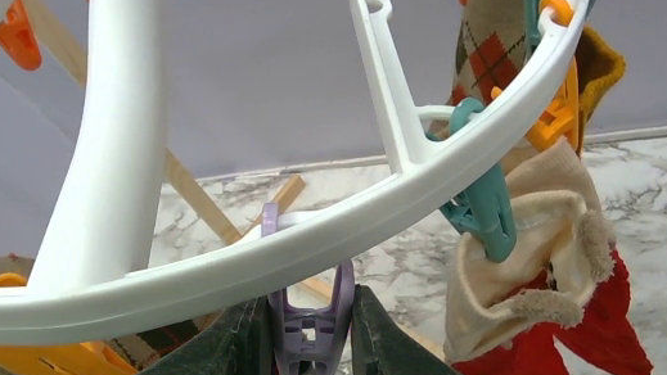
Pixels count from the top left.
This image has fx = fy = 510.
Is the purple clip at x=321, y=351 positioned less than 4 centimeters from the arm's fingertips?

yes

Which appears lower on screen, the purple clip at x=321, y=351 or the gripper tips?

the purple clip at x=321, y=351

